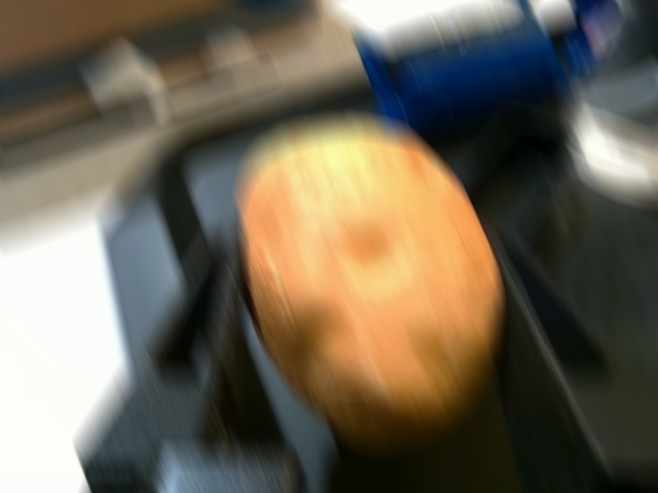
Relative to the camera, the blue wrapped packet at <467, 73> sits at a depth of 22.6 centimeters.
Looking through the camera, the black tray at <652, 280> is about 18.8 centimeters away.
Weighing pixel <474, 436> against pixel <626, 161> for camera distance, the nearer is pixel <474, 436>.
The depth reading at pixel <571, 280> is 18.9 centimeters.
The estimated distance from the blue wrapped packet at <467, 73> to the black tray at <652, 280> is 12.3 centimeters.
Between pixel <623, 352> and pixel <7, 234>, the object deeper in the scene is pixel <7, 234>.
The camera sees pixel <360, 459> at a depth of 15.0 centimeters.
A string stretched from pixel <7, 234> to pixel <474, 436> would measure 22.8 centimeters.
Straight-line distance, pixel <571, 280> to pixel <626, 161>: 7.1 centimeters.
